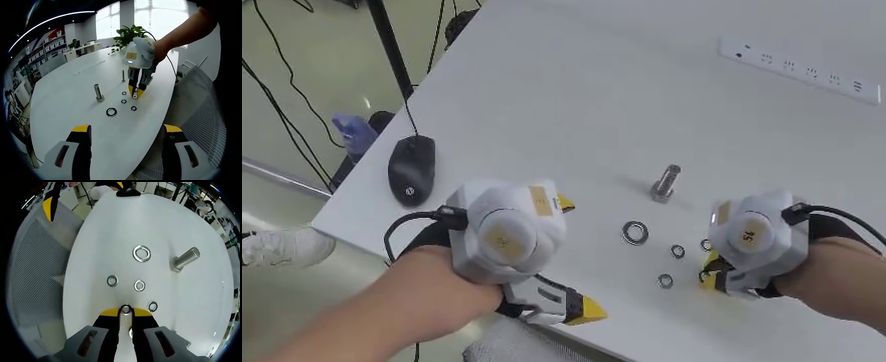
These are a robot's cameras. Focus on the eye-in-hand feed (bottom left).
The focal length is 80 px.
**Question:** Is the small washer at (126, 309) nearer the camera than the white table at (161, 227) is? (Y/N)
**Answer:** Y

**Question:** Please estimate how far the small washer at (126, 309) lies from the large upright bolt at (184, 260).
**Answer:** About 12.4 centimetres

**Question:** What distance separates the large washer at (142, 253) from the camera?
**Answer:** About 14.3 centimetres

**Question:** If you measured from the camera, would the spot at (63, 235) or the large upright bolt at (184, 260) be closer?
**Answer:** The large upright bolt at (184, 260)

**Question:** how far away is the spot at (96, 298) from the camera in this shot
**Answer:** About 12.4 centimetres

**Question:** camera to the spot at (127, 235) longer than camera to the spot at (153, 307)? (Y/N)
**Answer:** Y

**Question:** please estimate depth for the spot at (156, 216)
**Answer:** About 17.4 centimetres

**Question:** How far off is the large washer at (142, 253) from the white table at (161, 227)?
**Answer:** About 10.8 centimetres

